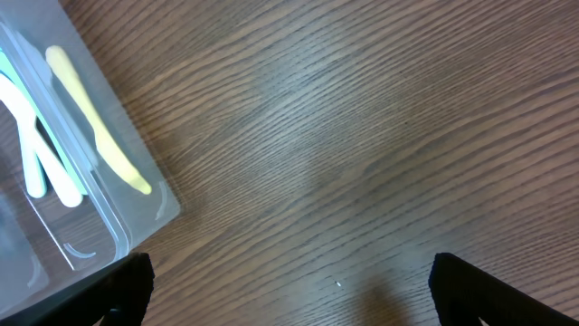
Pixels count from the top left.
How far apart are the fingertips and the yellow utensil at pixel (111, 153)?
(A) 26 cm (B) 14 cm
A
